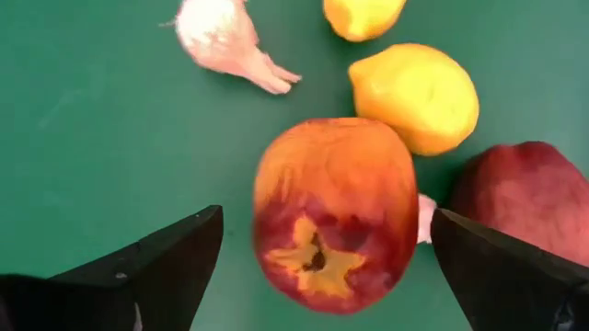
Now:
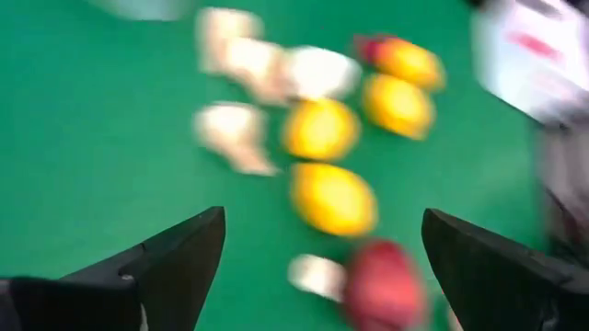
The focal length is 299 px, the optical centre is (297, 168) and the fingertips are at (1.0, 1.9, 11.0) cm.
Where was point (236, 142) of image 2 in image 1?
[240, 51]
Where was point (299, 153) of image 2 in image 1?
[350, 31]
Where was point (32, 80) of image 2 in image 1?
out of view
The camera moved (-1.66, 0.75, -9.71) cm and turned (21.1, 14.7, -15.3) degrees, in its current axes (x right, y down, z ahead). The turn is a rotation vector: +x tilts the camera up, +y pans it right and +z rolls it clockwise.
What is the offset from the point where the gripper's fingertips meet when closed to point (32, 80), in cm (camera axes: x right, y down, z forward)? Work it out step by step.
In image 1: out of view, so can't triangulate
Depth ≈ 23.1 cm
Right of the camera ≈ -20.7 cm
Down from the camera ≈ -6.9 cm
Offset = (right, down, depth) − fingertips = (-20.7, -6.9, 23.1) − (1.0, 1.9, 11.0) = (-21.7, -8.8, 12.1) cm
Would the fingertips close on that exact spot? no
